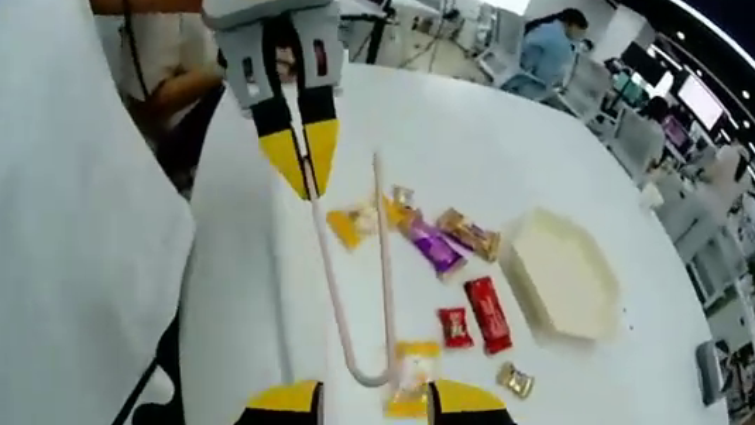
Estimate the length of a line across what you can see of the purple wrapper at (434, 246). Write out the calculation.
Actual size ≈ 7.4 cm
Endpoints: (412, 218), (453, 270)
Size in pixels = √((453 − 412)² + (270 − 218)²) = 66 px
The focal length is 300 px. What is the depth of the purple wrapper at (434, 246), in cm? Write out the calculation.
Distance = focal length × actual size / size in pixels = 300 × 7.4 / 66 = 33.6 cm
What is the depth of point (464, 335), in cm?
27.1
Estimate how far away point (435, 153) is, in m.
0.453
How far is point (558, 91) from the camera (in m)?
1.918
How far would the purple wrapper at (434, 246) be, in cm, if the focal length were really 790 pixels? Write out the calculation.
Distance = focal length × actual size / size in pixels = 790 × 7.4 / 66 = 88.6 cm
